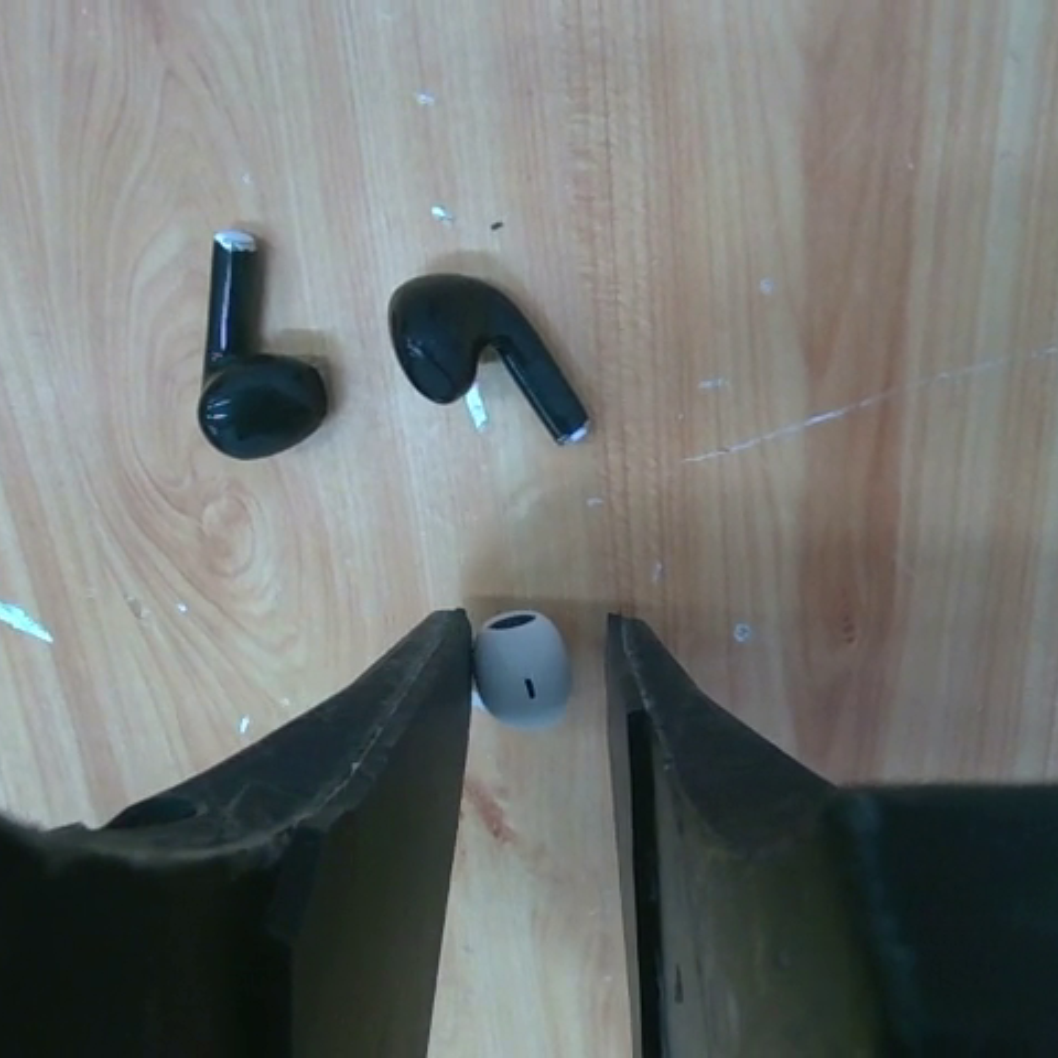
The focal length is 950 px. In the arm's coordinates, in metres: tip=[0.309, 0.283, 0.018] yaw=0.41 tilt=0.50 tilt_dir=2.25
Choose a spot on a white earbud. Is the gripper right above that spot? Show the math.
White earbud: at (523, 662)
Going straight down, the gripper lands at: (536, 637)
Error right in the image: about -0.001 m
Error up in the image: about -0.002 m
Image right, in the arm's axes = (cos(yaw), sin(yaw)) = (cos(0.41), sin(0.41)) = (0.917, 0.399)
Image up, in the arm's axes = (-sin(yaw), cos(yaw)) = (-0.399, 0.917)
Move = error right * image right + error up * image up = -0.001 * (0.917, 0.399) + (-0.002) * (-0.399, 0.917) = (0.000, -0.002) m
Target = tip + move = (0.309, 0.283) + (0.000, -0.002) = (0.309, 0.281) m
Length of the move = sqrt(0.000^2 + (-0.002)^2) = 0.002 m
Lined up (within 0.02 m)? 0.002 < 0.02, so yes
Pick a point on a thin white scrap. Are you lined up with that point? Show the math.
Thin white scrap: at (3, 611)
Going straight down, the gripper lands at: (536, 637)
Error right in the image: about -0.103 m
Error up in the image: about -0.008 m, after correcting for the viewing angle (in raw pixels, the point is above the landing spot)
Image right, in the arm's axes = (cos(yaw), sin(yaw)) = (cos(0.41), sin(0.41)) = (0.917, 0.399)
Image up, in the arm's axes = (-sin(yaw), cos(yaw)) = (-0.399, 0.917)
Move = error right * image right + error up * image up = -0.103 * (0.917, 0.399) + (-0.008) * (-0.399, 0.917) = (-0.091, -0.048) m
Target = tip + move = (0.309, 0.283) + (-0.091, -0.048) = (0.218, 0.235) m
Length of the move = sqrt((-0.091)^2 + (-0.048)^2) = 0.103 m
Lined up (within 0.02 m)? 0.103 >= 0.02, so no
